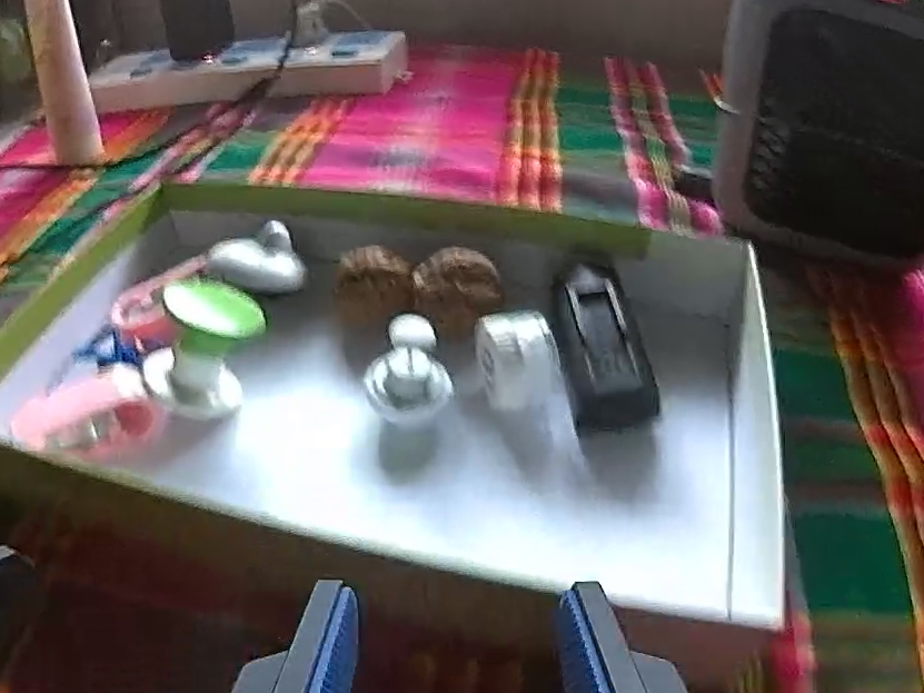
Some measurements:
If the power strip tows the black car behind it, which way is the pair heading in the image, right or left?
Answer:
left
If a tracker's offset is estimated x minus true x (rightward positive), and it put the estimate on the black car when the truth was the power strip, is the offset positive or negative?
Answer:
positive
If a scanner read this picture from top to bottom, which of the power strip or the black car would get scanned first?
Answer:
the power strip
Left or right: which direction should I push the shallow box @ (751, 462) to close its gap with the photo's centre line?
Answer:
left
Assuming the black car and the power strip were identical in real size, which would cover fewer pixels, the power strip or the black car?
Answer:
the power strip
